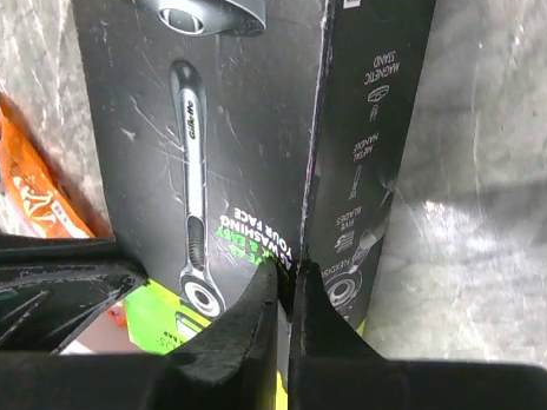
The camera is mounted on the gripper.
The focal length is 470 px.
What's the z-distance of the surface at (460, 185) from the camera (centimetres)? 14.7 centimetres
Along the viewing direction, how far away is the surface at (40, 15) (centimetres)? 26.6 centimetres
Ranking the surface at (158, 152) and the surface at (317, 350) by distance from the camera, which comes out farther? The surface at (158, 152)
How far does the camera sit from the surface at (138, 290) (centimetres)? 21.0 centimetres
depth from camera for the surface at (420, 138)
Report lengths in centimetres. 15.0 centimetres
